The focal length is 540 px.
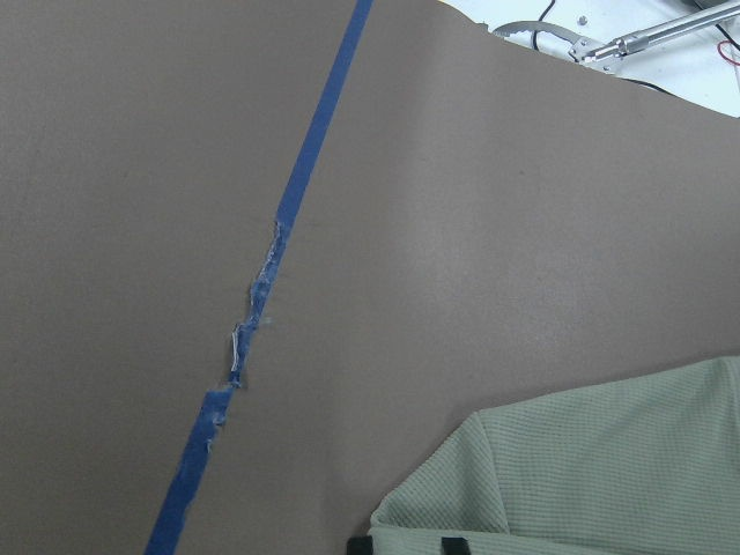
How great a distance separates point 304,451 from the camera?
0.712ft

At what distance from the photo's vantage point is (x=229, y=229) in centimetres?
25.9

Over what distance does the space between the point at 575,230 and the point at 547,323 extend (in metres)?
0.066

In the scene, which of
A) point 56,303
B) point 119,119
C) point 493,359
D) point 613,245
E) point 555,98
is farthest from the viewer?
point 555,98

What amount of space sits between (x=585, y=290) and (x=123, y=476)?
232mm

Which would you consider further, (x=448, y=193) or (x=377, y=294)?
(x=448, y=193)

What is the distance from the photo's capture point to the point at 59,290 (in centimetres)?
22.8

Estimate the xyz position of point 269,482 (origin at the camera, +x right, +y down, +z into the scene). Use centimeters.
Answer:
(-3.9, 7.9, 20.9)

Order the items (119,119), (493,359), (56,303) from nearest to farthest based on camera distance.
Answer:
(56,303) < (493,359) < (119,119)

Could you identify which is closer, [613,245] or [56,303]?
[56,303]

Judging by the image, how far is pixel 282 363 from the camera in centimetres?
23.2

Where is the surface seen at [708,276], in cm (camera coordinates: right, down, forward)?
(19.2, -0.2, 30.6)

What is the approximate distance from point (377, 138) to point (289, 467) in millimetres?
185

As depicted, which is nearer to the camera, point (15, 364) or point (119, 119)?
point (15, 364)

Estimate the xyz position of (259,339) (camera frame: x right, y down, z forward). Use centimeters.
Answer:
(-4.9, 2.6, 23.5)

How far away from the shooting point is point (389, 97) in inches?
12.73

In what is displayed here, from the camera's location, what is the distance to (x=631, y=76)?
0.561m

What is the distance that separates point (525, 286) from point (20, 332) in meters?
0.230

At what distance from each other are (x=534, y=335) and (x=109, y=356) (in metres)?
0.192

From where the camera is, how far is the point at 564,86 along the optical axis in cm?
36.3

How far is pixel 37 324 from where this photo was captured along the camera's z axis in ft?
0.720

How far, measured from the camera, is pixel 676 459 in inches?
9.79

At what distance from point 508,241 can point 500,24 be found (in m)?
0.362
